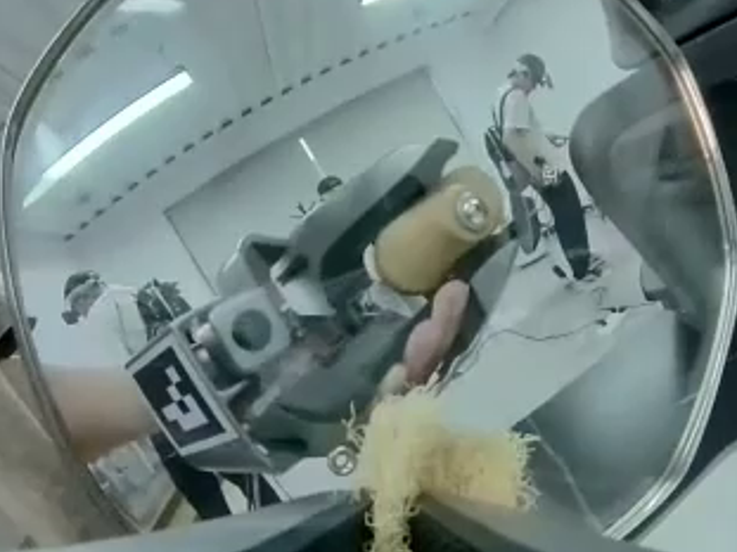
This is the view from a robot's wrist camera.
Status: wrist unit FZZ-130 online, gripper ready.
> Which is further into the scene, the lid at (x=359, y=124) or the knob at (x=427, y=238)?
That's the lid.
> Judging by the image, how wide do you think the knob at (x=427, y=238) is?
Around 0.03 m, I'd say.
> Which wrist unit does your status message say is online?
FZZ-130
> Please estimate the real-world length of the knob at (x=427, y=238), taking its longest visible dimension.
I'd guess 0.06 m.
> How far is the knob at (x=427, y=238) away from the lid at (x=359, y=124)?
It comes to 4.38 m.
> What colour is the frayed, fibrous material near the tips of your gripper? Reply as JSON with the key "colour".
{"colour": "yellow"}
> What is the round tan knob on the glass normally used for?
Lifting the lid
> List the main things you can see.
Glass lid, tan knob, yellow scrubber, gripper, black-and-white marker, people, ceiling lights
